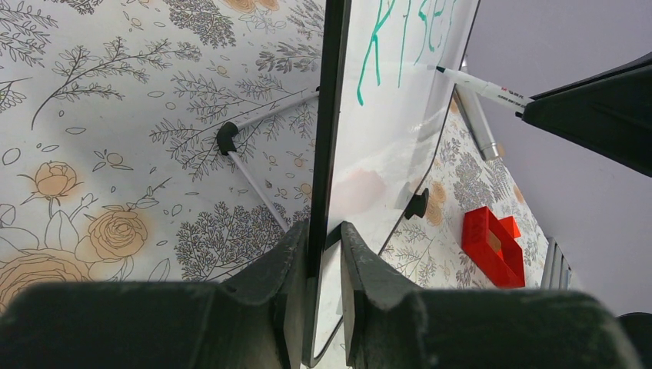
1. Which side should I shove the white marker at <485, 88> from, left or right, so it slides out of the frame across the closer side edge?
Left
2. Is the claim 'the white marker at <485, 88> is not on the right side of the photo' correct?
No
